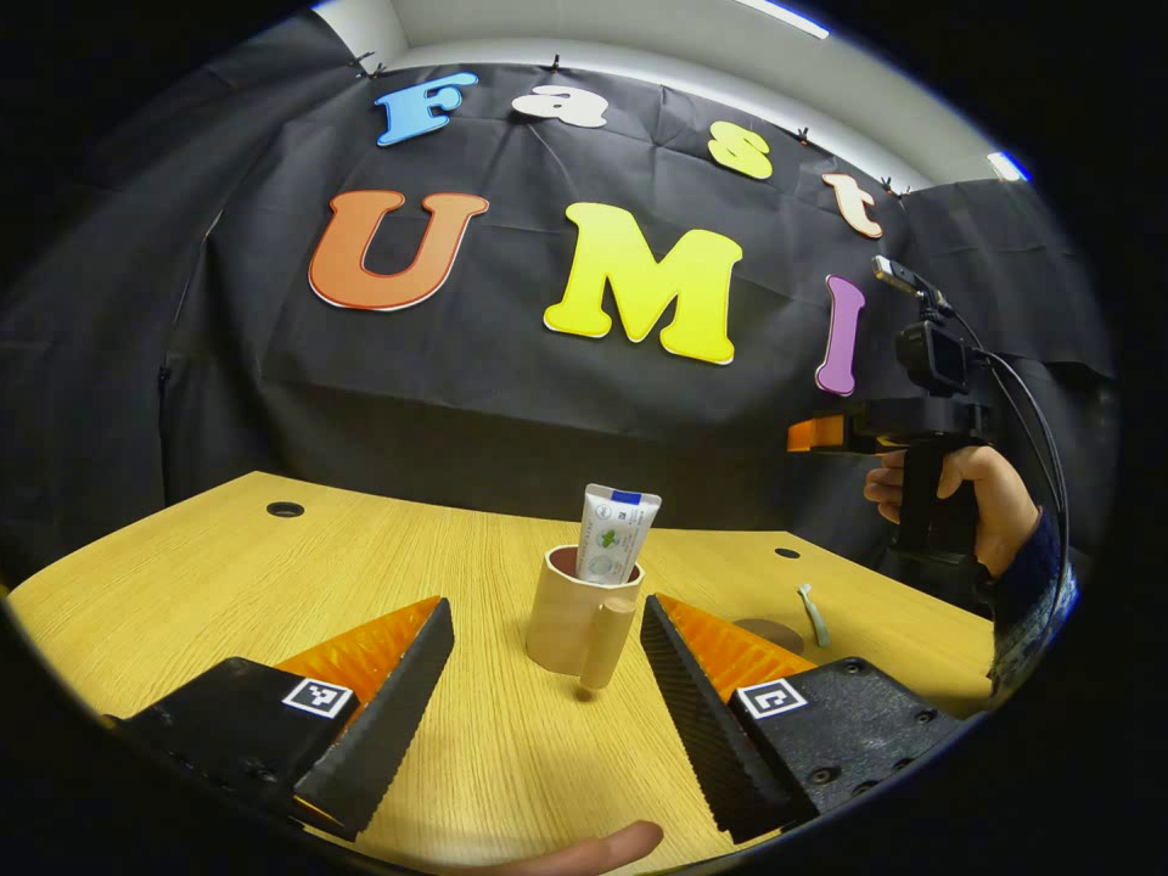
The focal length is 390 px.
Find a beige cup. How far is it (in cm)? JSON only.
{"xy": [567, 600], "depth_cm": 24.2}
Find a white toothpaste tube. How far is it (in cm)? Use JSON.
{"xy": [616, 512], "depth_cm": 23.3}
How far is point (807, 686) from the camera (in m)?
0.062
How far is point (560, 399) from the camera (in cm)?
60.3
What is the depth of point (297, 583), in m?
0.266
